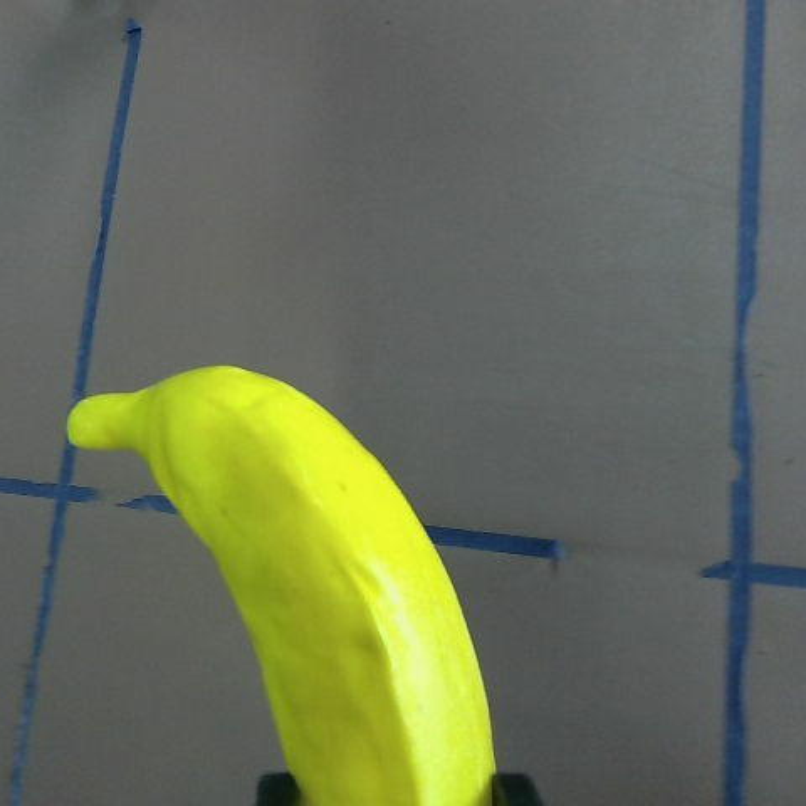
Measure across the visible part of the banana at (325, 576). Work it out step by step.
Real span ≈ 3.7 cm
Endpoints: (247, 626), (417, 518)
Apparent span = √((417 − 247)² + (626 − 518)²) = 201 px
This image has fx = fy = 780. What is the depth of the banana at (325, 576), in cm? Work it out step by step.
Depth = focal length × real span / apparent span = 780 × 3.7 / 201 = 14.4 cm
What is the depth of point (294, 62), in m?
0.516
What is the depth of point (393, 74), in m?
0.494
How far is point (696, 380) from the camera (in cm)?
41.0
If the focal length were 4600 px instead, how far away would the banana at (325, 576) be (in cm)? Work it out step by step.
Depth = focal length × real span / apparent span = 4600 × 3.7 / 201 = 84.7 cm
